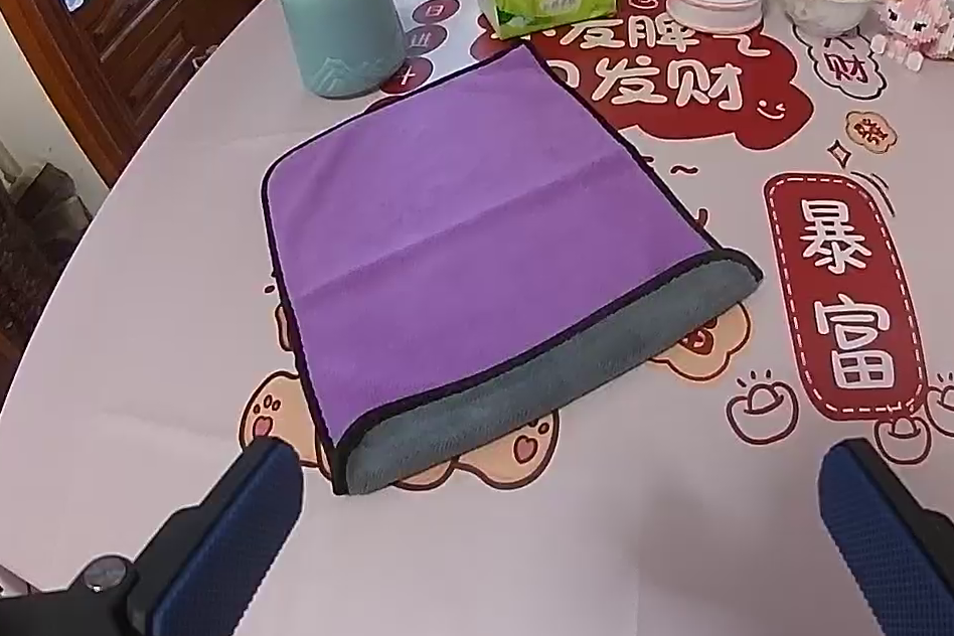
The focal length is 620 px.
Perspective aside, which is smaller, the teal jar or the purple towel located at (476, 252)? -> The teal jar
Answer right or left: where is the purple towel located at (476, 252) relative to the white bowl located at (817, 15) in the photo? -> Left
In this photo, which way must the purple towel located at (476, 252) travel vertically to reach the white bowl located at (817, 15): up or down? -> Up
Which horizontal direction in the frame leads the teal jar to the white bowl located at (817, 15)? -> Right
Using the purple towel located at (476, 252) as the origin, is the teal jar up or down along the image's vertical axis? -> Up
